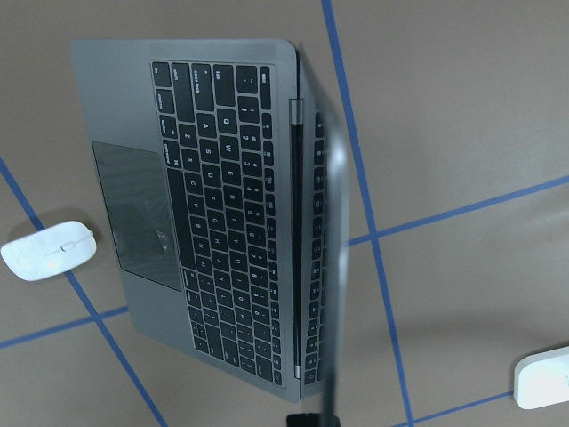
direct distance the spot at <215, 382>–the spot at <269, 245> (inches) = 17
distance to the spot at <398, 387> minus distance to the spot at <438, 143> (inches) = 7
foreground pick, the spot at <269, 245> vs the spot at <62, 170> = spot at <269, 245>
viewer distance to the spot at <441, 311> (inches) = 25
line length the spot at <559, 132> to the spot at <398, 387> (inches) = 18
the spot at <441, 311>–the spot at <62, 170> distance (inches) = 22
